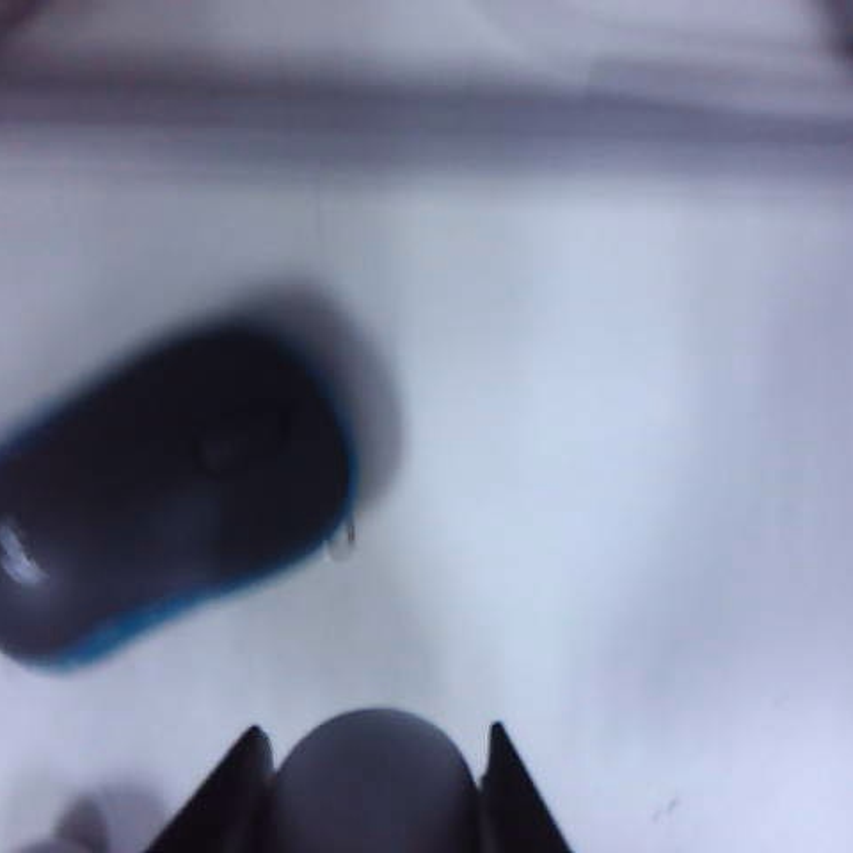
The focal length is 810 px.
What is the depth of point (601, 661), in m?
0.196
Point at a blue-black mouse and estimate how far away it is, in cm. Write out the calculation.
Location: (192, 471)
Opposite edges: (91, 386), (193, 599)
Size in the image = sqrt((193 - 91)^2 + (599 - 386)^2) = 236 px
Physical size ≈ 5.1 cm
Distance from the camera = focal length * physical size / size in the image = 810 * 5.1 / 236 = 17.5 cm
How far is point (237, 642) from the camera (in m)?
0.204
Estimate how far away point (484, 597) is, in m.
0.198
